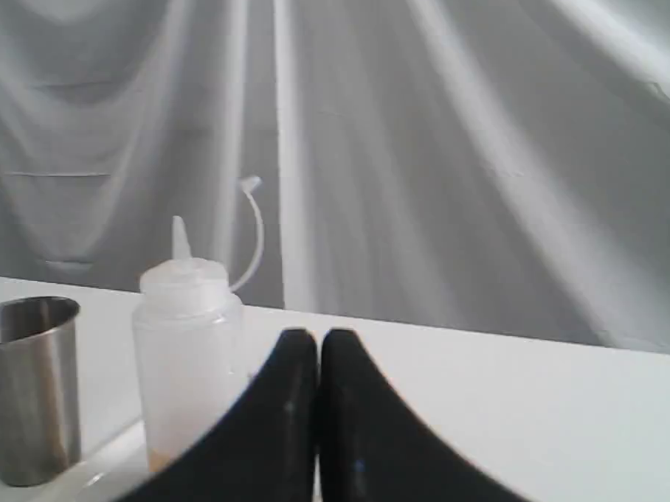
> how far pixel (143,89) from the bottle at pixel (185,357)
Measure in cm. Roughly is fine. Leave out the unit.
76
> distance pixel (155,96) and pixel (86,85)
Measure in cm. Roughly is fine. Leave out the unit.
13
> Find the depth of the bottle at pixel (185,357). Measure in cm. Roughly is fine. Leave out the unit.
40
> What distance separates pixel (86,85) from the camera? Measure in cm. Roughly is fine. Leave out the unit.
107
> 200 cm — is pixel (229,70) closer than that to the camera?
Yep.
